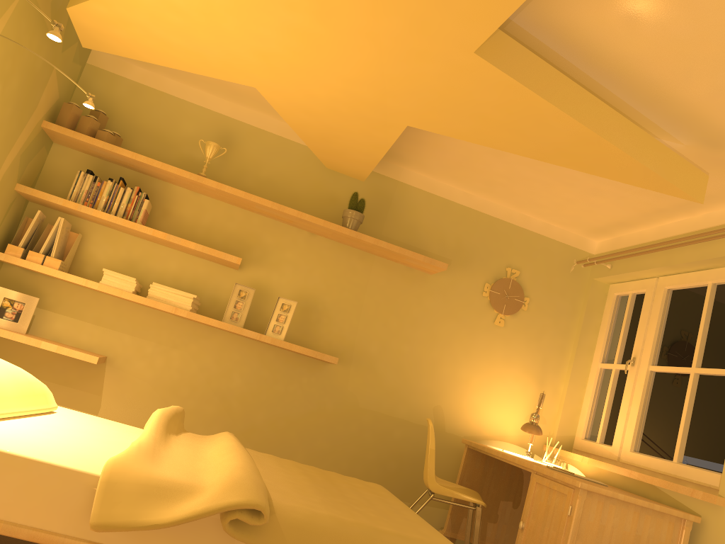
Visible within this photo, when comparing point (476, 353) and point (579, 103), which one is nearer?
point (579, 103)

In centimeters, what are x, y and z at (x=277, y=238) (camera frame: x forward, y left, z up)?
(419, 57, 22)

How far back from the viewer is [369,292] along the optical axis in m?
4.30

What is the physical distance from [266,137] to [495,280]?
1898 millimetres

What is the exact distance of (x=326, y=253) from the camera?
14.0 feet

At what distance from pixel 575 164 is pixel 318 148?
155cm

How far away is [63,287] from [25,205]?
546 mm

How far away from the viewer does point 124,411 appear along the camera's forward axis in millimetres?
3852

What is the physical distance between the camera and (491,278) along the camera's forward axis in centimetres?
453

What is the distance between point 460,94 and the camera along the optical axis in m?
2.72

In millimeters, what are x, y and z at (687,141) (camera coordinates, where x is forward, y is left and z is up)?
(3015, -1562, 627)

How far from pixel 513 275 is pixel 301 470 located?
2451 millimetres

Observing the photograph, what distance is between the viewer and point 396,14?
2294mm

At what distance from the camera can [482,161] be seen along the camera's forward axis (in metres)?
3.94

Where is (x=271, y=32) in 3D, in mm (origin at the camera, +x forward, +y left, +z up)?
(2678, 388, 1022)

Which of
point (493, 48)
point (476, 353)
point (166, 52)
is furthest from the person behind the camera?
point (476, 353)

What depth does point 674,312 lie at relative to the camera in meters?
3.94

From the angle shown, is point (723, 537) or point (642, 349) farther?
point (642, 349)

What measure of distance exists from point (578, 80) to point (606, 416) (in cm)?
243

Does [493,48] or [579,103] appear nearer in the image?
[493,48]

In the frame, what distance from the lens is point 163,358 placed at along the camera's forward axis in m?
3.94

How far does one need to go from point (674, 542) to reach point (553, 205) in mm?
2192

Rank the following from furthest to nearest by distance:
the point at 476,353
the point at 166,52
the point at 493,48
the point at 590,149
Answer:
the point at 476,353
the point at 166,52
the point at 590,149
the point at 493,48
